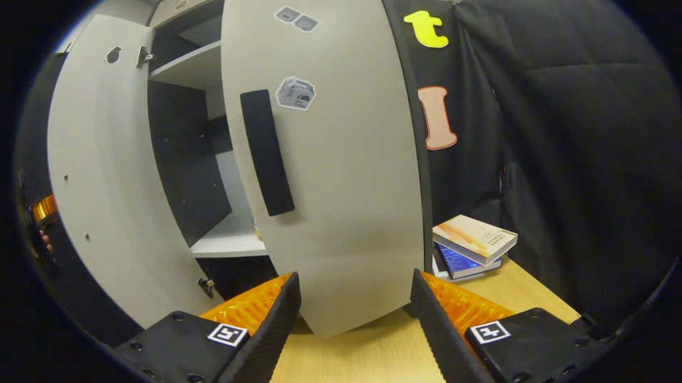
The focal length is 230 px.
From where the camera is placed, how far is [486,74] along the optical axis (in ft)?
2.449

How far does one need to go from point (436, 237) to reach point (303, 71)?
2.246ft

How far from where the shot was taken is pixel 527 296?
15.70 inches

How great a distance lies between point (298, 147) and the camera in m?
0.258

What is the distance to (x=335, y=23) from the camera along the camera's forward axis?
22.1 cm

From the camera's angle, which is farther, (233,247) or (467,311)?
(233,247)

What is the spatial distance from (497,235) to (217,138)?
3.065 ft

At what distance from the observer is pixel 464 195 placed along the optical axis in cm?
93.0

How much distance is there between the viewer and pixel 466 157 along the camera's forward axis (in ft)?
2.925

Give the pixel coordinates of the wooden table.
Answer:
[360,368]

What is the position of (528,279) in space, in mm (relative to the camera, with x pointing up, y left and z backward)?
(-313, -557, -454)

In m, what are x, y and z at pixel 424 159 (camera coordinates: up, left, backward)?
(0.053, -0.123, -0.312)

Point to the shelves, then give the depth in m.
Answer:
[229,244], 0.431 m

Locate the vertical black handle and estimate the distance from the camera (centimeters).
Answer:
(266,152), 23.1 centimeters

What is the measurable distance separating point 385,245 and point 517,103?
0.869 metres

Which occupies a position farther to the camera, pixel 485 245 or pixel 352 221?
pixel 485 245

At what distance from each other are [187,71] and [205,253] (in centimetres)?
48.3

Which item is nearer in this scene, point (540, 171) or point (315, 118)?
point (315, 118)

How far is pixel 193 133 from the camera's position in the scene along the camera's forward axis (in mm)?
511

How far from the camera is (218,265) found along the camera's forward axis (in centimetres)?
51.3
